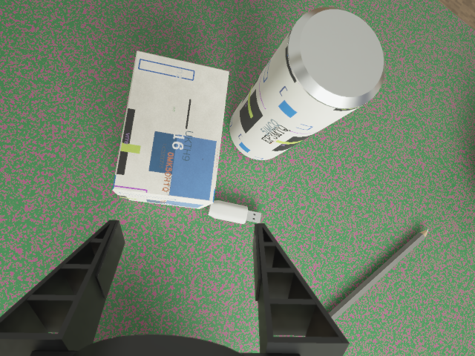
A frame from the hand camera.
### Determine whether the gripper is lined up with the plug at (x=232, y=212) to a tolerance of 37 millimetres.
No

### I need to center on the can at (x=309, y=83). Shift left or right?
right

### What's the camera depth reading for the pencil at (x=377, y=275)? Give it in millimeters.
285

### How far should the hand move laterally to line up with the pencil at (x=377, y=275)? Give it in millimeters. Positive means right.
144

